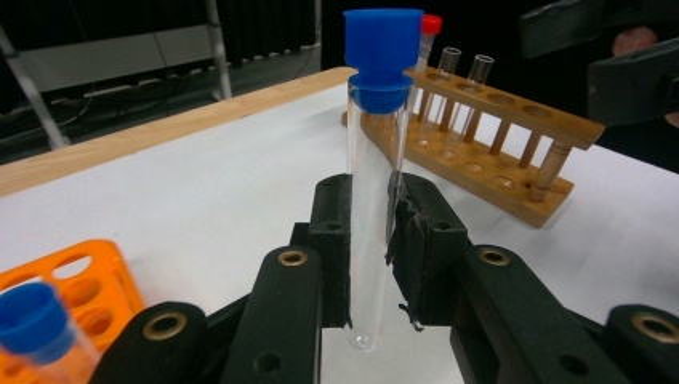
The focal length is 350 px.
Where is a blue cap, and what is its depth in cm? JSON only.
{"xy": [34, 316], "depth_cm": 9.0}
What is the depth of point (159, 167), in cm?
33.8
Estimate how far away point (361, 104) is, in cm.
7.2
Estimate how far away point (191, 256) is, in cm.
25.4
